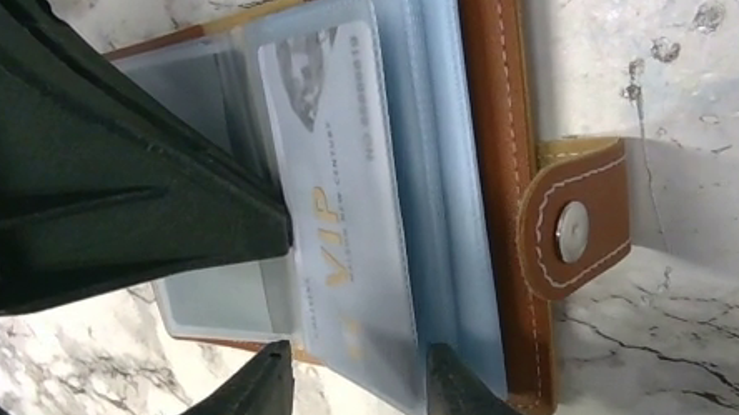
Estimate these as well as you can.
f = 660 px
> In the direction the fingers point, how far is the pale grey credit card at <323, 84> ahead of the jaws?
5 cm
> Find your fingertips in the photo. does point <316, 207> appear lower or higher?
higher
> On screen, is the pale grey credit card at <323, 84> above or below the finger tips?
above
